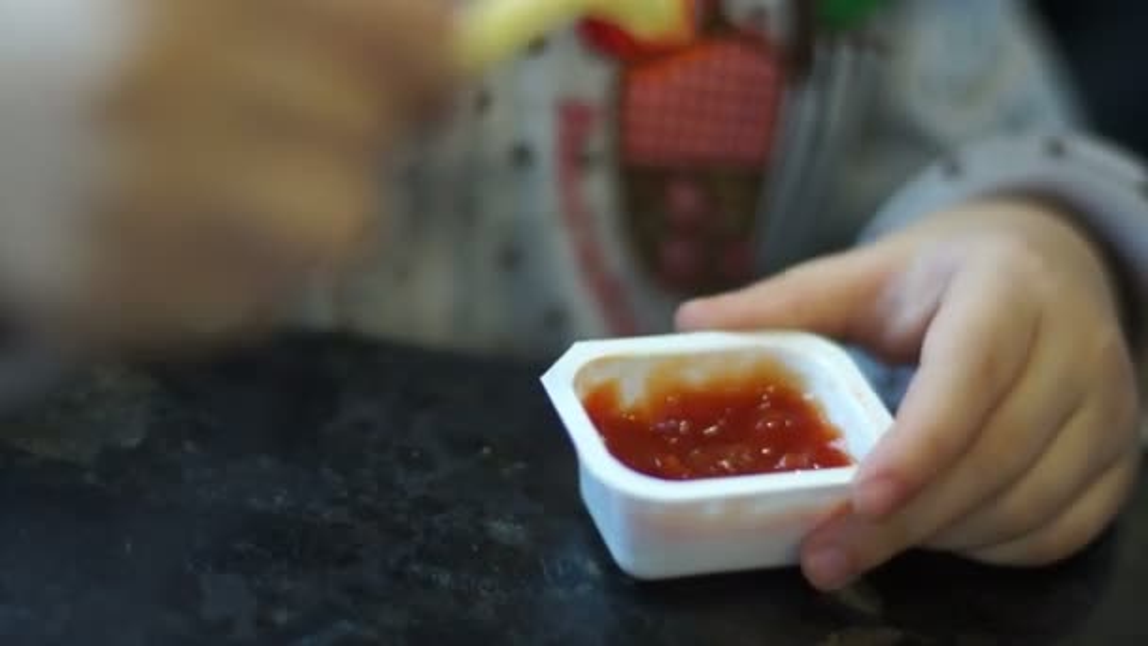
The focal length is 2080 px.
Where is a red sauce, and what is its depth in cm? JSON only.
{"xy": [716, 425], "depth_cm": 37.8}
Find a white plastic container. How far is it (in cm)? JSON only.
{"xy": [712, 503], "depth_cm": 35.2}
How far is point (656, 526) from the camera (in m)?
0.354
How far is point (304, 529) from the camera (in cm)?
36.9
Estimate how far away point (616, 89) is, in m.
0.494
